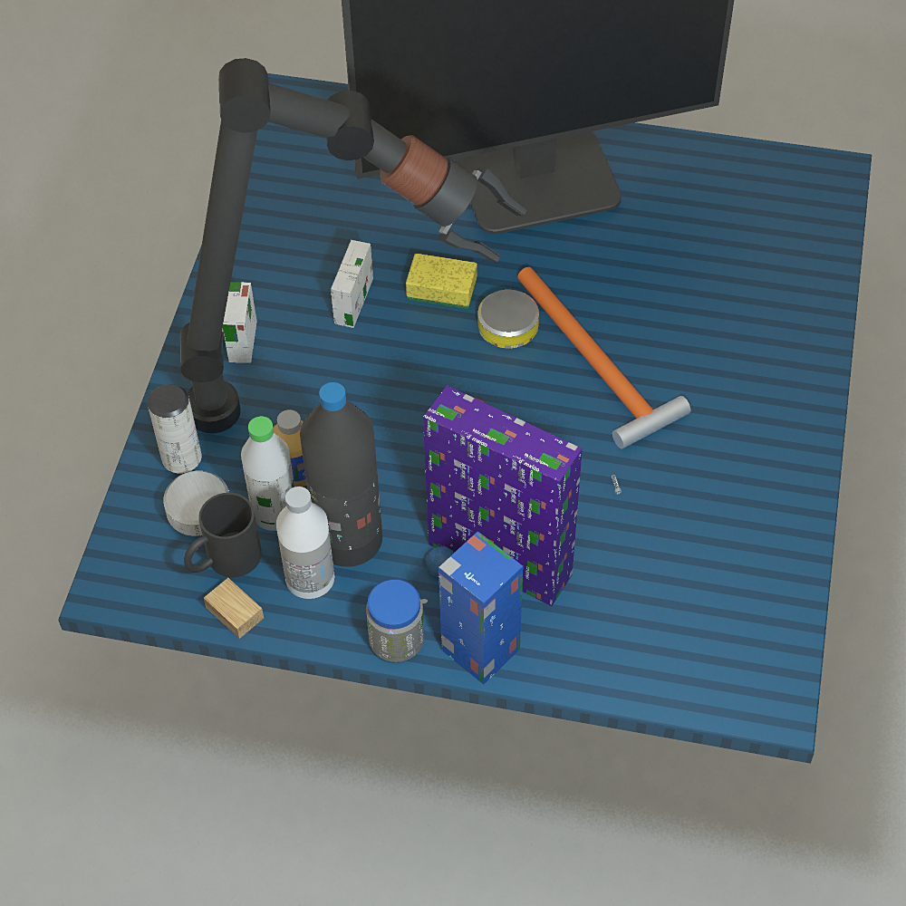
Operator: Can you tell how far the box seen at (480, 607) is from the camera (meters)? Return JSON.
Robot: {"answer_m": 2.03}
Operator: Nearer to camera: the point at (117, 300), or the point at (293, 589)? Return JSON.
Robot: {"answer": "point at (293, 589)"}
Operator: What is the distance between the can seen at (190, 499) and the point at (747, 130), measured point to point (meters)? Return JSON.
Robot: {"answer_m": 2.06}
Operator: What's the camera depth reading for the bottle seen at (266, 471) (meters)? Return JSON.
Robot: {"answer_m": 2.20}
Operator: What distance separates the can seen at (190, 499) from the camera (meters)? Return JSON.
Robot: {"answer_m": 2.30}
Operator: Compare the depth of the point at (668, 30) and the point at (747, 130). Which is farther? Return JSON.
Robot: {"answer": "point at (747, 130)"}
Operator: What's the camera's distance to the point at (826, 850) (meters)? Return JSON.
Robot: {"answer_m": 2.96}
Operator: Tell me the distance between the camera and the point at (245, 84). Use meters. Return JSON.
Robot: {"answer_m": 1.93}
